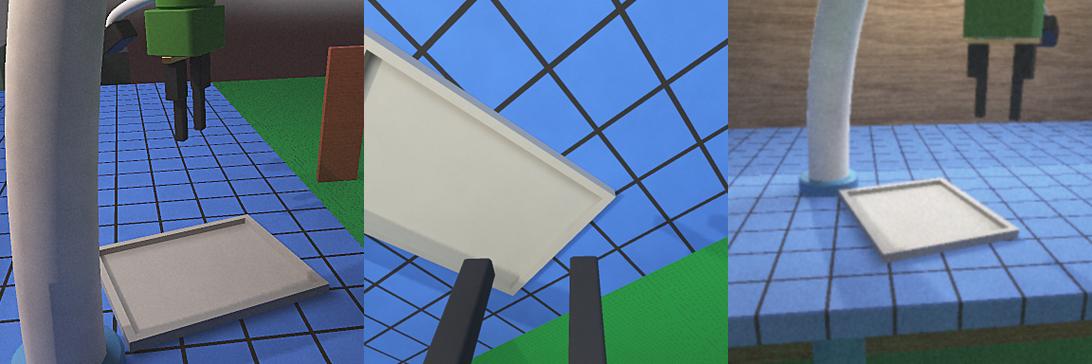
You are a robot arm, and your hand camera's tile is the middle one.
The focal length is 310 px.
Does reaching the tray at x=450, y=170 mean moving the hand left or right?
Going by the photo, left.
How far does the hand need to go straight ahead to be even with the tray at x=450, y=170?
12.1 cm in the pointing direction.
